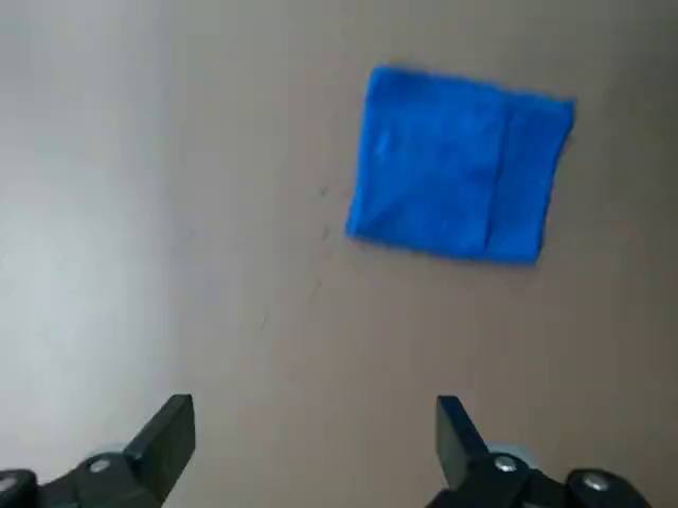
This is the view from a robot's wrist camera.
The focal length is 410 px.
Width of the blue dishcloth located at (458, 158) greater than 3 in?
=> Yep.
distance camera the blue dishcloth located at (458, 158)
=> Approximately 343 mm.
